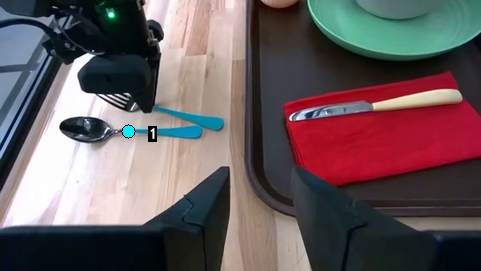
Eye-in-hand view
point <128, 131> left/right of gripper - left
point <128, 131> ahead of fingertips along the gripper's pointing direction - 23 cm
